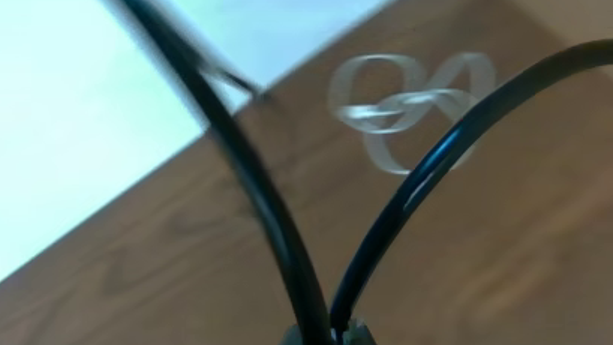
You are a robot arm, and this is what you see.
### What is the distance between the point at [366, 294] and the point at [77, 344], measured point to point in cm? Roughly is fine.
32

### Camera distance of the point at [153, 57] in cm? Roughly is fine.
47

### I'm wondering how far the point at [153, 57] is from the point at [122, 297]. In cm, please. Roughly is fine.
26

